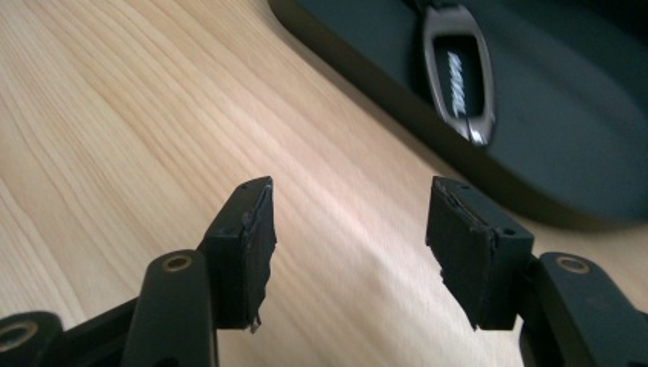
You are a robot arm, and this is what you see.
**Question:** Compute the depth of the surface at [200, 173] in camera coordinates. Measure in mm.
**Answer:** Approximately 176 millimetres.

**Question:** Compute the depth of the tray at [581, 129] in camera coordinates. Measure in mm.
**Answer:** Approximately 181 millimetres.

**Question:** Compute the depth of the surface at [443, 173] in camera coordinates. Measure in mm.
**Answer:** Approximately 174 millimetres.

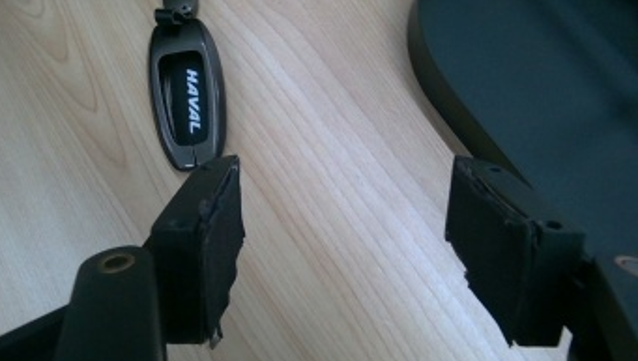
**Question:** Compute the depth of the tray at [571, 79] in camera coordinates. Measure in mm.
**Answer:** Approximately 240 millimetres.

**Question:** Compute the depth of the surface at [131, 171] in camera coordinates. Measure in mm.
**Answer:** Approximately 226 millimetres.

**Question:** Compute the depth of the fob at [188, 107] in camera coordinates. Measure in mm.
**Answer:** Approximately 220 millimetres.

